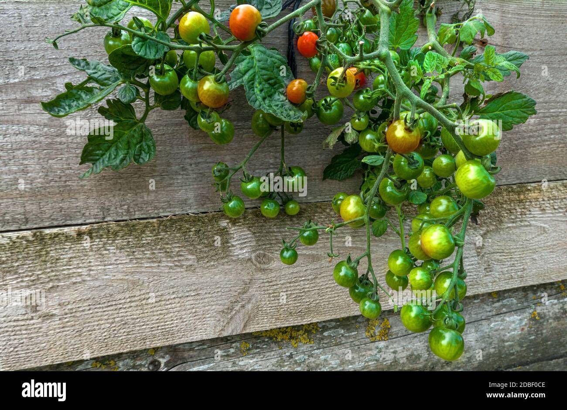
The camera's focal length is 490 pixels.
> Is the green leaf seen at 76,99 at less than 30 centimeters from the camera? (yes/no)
No.
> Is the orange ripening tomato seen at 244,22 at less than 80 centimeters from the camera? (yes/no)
Yes.
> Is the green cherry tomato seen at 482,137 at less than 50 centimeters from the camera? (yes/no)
Yes.
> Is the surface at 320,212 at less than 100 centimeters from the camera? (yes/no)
Yes.
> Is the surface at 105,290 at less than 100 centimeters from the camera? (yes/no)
Yes.
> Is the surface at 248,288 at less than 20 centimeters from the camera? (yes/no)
No.
